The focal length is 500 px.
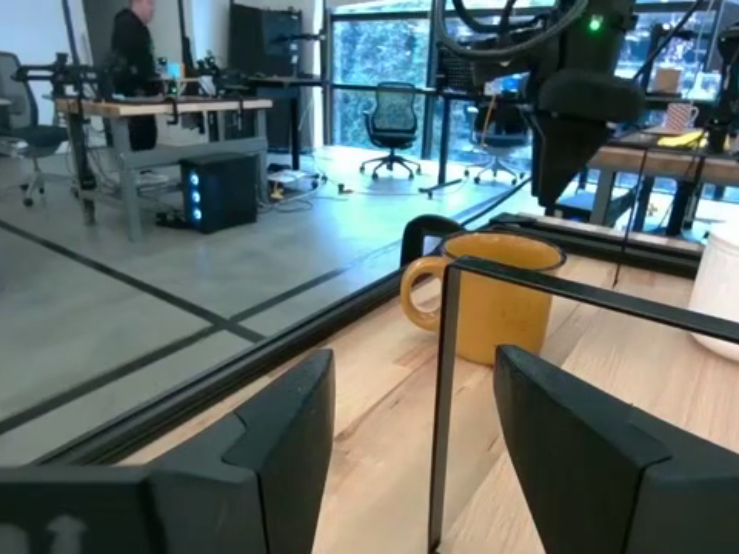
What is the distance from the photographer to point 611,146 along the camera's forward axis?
1744mm

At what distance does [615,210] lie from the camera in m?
1.858

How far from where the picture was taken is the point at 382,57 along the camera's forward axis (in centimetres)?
454.3

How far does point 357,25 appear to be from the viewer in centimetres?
455.5

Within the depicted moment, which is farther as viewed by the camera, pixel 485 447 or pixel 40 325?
pixel 40 325

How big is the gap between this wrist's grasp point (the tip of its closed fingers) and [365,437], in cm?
25.8

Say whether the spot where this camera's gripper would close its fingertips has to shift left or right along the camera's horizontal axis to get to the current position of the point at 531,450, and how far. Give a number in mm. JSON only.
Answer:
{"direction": "right", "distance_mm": 19}

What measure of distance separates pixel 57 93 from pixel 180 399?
10.568ft

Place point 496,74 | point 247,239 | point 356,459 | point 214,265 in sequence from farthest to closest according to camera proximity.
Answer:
point 247,239
point 214,265
point 496,74
point 356,459

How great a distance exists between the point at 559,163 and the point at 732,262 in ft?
0.485

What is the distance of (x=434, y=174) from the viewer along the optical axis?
14.384ft

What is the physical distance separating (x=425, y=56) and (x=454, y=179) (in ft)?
3.851

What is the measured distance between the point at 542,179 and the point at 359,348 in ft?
0.710

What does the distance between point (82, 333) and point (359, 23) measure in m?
3.780

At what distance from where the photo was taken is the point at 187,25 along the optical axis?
396.7 cm

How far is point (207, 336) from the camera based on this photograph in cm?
195.0

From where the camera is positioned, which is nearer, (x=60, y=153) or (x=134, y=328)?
(x=134, y=328)

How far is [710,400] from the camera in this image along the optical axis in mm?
354

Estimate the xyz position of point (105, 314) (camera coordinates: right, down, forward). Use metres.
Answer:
(-1.120, 0.160, 2.095)

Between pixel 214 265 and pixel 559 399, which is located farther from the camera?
pixel 214 265

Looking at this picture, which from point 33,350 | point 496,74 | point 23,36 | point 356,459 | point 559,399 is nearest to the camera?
point 559,399

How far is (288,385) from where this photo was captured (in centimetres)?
8.5

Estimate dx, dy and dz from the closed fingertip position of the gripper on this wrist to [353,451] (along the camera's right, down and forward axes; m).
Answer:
(-0.020, 0.098, 0.227)

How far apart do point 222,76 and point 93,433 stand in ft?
10.755

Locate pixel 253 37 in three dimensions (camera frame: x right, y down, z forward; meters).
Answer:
(-0.834, -1.715, 3.564)

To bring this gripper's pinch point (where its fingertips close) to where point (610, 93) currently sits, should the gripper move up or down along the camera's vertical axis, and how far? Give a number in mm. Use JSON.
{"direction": "up", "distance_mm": 137}

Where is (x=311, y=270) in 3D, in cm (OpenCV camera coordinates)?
(-30.0, -3.6, 259.4)
